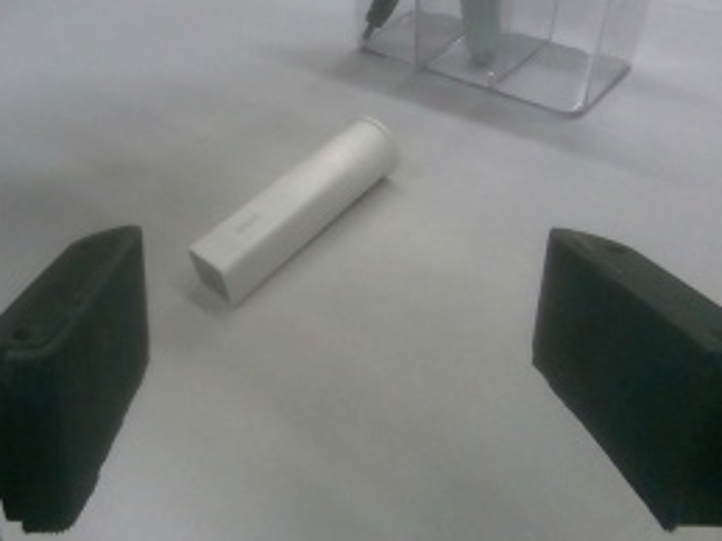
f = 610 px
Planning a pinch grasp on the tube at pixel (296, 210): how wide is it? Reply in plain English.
For the tube at pixel (296, 210), the width is 2.4 cm.

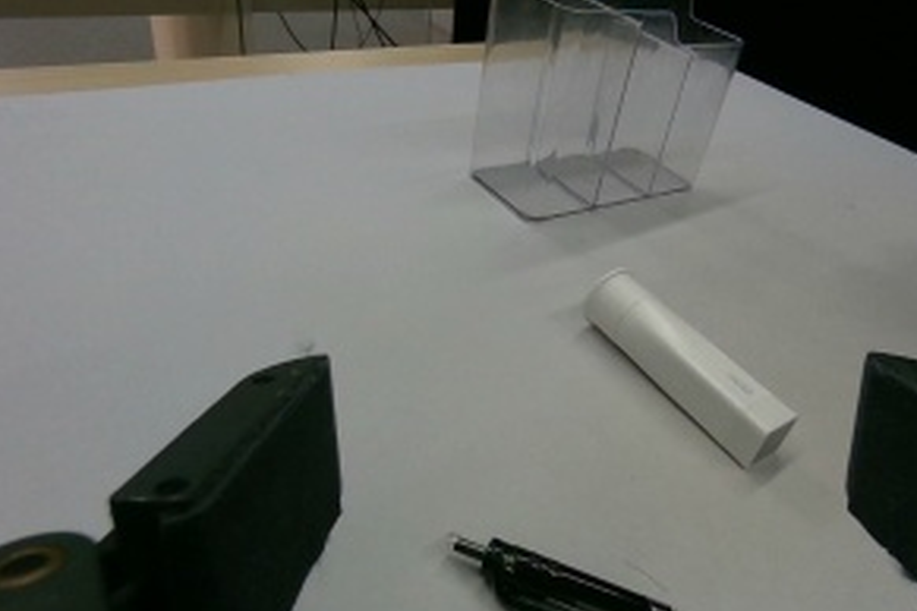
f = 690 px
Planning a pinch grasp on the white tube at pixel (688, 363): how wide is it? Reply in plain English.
For the white tube at pixel (688, 363), the width is 2.6 cm.

